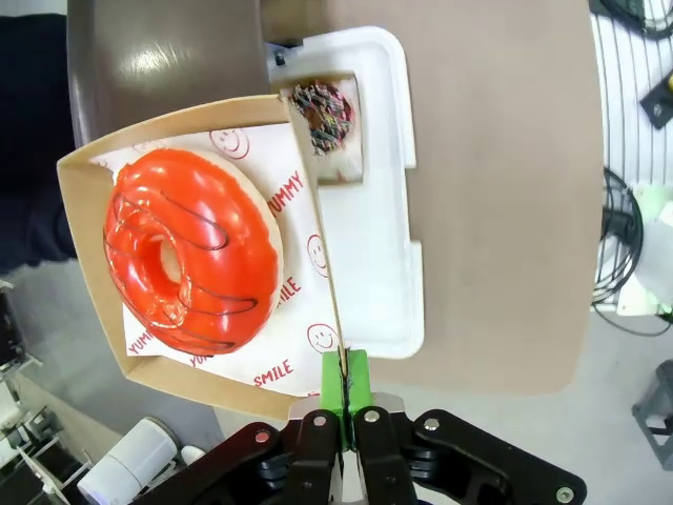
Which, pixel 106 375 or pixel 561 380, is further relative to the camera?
pixel 106 375

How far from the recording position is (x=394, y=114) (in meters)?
0.457

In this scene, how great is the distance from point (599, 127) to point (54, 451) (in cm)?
668.5

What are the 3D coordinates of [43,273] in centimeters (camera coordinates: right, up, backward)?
(-251.5, -13.7, -260.0)

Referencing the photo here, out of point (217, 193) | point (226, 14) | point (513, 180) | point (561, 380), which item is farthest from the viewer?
point (561, 380)

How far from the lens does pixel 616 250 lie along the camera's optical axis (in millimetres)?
528

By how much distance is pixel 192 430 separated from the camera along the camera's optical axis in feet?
8.105

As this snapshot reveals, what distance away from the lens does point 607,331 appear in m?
1.240

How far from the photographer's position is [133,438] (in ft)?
7.855

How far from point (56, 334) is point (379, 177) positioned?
12.056ft

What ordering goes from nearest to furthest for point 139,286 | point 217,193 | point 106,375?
point 217,193 → point 139,286 → point 106,375

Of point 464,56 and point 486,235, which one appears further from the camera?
point 486,235

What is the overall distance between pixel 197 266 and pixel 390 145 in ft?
1.291

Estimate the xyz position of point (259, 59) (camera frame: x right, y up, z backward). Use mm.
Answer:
(-62, 160, -277)

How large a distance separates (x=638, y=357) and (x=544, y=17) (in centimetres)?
153.4

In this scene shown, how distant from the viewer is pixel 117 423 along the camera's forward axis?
2.976m

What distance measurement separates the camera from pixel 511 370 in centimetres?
53.4

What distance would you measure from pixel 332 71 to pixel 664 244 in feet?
1.875

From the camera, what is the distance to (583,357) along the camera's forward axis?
1.309m

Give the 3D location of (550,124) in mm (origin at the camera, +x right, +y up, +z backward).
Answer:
(268, 165, -402)

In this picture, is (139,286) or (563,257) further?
(563,257)

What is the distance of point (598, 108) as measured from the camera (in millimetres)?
371

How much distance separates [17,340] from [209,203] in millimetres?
5230
